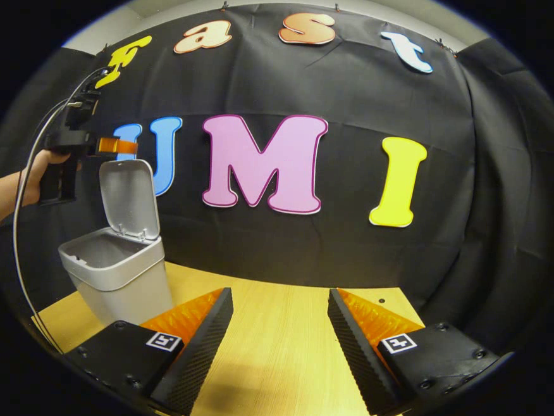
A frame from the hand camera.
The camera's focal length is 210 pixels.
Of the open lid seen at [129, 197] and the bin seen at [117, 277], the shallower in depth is the bin.
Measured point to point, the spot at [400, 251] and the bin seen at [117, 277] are seventy-seven centimetres apart.
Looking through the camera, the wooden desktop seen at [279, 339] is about forty-one centimetres away.
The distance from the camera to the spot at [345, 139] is forty-nine centimetres.
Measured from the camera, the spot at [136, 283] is twenty-eight centimetres away.
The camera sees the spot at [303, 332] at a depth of forty-five centimetres.
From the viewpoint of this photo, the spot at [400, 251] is fifty-eight centimetres away.
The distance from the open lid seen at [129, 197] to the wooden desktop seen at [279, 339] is fifty-three centimetres.
